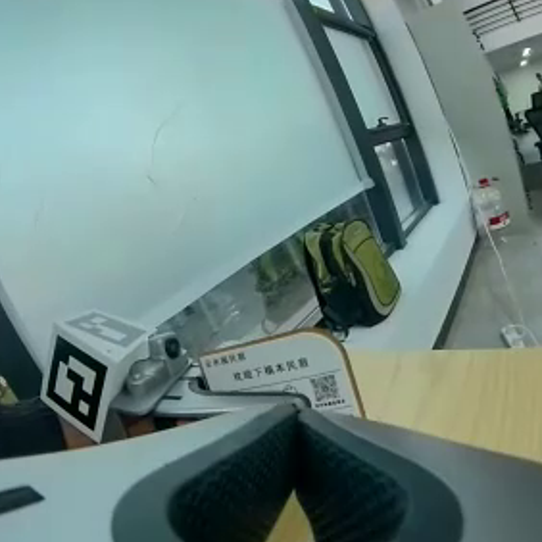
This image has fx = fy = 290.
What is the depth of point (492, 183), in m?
1.859
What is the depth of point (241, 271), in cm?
109.7
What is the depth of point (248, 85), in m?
1.079
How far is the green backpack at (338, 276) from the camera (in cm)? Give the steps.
True size: about 28.8 cm
Opposite edges: (313, 285), (386, 261)
Size in the image = sqrt((386 - 313)^2 + (285 - 261)^2) = 77 px
Distance from the camera = focal length * true size / size in the image = 290 * 28.8 / 77 = 108.5 cm
